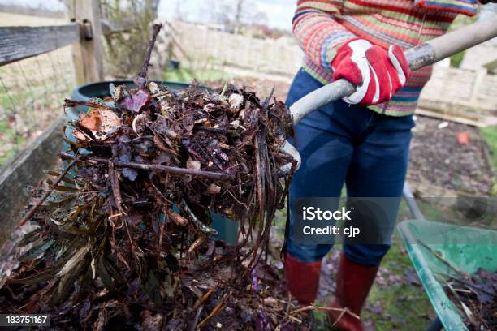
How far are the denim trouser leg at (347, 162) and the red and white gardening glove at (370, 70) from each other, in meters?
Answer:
approx 0.290 m
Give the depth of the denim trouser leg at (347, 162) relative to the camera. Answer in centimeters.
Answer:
It's roughly 108.5 cm from the lens.
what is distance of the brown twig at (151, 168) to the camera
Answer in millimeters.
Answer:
639 mm from the camera.
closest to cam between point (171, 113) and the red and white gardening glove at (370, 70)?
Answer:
The nearer one is point (171, 113).
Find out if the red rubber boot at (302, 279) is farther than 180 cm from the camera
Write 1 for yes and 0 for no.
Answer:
0
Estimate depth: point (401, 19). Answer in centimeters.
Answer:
I'd say 100.0 cm.
